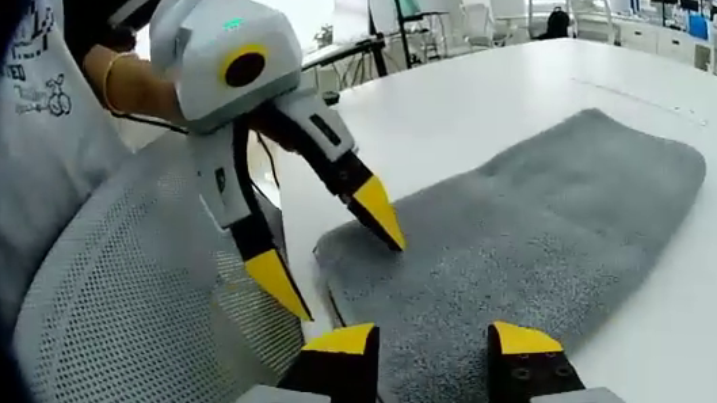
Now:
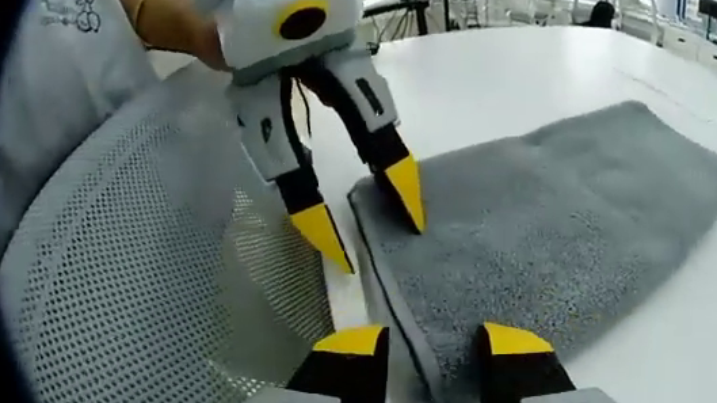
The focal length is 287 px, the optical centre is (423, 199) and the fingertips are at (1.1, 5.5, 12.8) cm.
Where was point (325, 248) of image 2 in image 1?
[282, 296]
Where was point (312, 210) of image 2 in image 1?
[264, 257]
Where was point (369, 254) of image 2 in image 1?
[332, 302]
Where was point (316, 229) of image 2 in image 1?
[270, 277]
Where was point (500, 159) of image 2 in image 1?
[457, 195]
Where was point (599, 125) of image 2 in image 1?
[559, 140]
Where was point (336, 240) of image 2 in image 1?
[290, 286]
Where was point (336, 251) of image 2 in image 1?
[292, 298]
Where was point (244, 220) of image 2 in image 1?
[232, 280]
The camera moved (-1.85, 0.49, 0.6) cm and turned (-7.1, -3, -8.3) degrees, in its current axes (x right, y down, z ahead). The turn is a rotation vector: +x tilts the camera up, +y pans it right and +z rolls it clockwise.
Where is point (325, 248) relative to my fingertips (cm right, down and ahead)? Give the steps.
Match in image 1: (282, 296)
Lens distortion: too large to triangulate
Depth by eye ≈ 15.7 cm
Right of the camera ≈ -5.6 cm
Down from the camera ≈ 2.9 cm
From the fingertips = (right, down, depth) − fingertips = (-5.6, 2.9, 15.7) − (1.1, 5.5, 12.8) = (-6.7, -2.6, 2.9) cm
Would the fingertips close on that exact spot? no
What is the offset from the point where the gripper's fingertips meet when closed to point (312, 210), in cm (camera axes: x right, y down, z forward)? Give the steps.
Match in image 1: (264, 257)
Lens distortion: too large to triangulate
Depth by eye ≈ 15.2 cm
Right of the camera ≈ -6.2 cm
Down from the camera ≈ 0.7 cm
From the fingertips = (right, down, depth) − fingertips = (-6.2, 0.7, 15.2) − (1.1, 5.5, 12.8) = (-7.3, -4.8, 2.4) cm
Would the fingertips close on that exact spot? no
